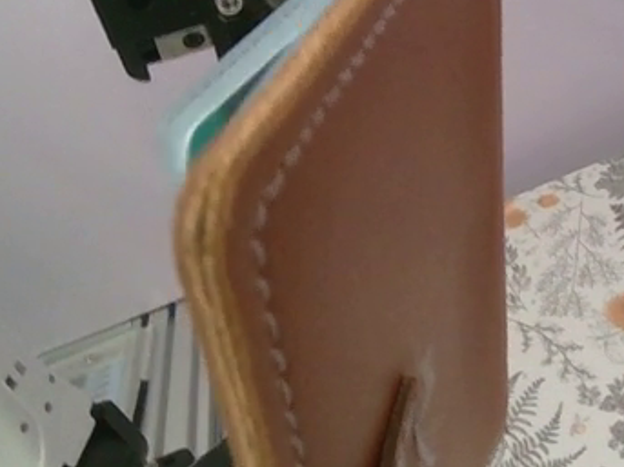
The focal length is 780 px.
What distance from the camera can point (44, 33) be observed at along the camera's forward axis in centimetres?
69.9

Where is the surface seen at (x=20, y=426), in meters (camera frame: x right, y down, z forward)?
(-0.160, 0.107, 0.487)

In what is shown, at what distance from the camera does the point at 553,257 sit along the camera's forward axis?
0.682m

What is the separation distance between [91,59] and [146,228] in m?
0.180

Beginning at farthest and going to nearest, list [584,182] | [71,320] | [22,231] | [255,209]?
1. [71,320]
2. [22,231]
3. [584,182]
4. [255,209]

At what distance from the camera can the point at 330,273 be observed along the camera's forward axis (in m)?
0.069

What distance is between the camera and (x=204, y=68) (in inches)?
28.49

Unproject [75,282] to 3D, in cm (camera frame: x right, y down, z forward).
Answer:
(-23.0, 4.7, 84.7)

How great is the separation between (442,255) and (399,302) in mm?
14

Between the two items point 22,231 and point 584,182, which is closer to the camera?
point 584,182

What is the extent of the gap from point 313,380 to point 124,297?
0.818 meters

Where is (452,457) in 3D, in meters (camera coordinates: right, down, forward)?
(0.021, 0.033, 0.117)

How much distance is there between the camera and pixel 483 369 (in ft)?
0.421

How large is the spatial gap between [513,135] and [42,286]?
49.7 centimetres

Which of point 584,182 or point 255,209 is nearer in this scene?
point 255,209

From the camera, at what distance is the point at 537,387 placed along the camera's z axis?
1.913 feet

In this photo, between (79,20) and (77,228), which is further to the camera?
(77,228)

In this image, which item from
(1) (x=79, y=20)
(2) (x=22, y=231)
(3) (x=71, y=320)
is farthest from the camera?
(3) (x=71, y=320)

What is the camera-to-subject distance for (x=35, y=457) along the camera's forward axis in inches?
19.23

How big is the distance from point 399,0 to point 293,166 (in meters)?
0.024

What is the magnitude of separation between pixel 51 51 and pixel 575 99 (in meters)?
0.490

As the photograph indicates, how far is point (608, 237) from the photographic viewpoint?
0.670 metres

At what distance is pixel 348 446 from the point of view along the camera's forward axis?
0.075m
